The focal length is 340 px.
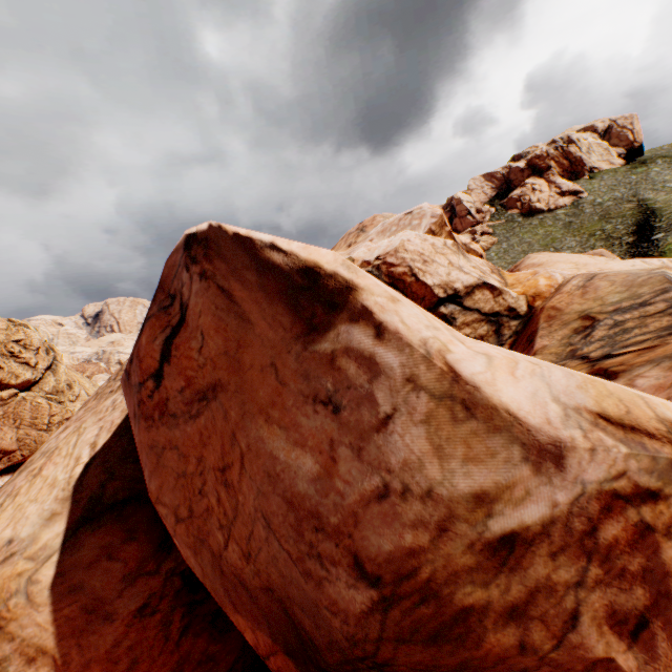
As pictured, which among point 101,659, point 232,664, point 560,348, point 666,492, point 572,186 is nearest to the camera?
point 666,492

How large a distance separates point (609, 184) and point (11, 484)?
95.4 metres

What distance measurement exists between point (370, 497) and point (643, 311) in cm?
1280

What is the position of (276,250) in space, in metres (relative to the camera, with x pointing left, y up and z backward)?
(0.90, 1.30, -5.10)

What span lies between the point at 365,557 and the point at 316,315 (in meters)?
3.22

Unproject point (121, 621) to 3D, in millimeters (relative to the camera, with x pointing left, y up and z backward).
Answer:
(5357, -7112, -8383)

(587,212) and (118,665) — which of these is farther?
(587,212)

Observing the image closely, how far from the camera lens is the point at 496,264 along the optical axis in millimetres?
64688

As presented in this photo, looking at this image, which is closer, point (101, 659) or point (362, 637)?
point (362, 637)

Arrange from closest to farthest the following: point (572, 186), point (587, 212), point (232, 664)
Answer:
point (232, 664)
point (587, 212)
point (572, 186)

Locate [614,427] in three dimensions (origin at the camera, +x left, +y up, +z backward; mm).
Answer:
(-3207, -1057, -3865)

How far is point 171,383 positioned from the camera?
272 inches

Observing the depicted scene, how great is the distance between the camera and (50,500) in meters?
9.48

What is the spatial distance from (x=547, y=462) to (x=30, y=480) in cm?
1400

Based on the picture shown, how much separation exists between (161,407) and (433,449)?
587 centimetres

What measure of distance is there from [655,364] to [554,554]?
7.53 metres

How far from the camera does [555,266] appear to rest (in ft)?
84.3

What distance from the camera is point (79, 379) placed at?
61.8m

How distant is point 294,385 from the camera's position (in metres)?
4.96

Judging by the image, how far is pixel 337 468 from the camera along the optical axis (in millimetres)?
4508

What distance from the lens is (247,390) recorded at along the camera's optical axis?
5496mm

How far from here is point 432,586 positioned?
13.2 ft
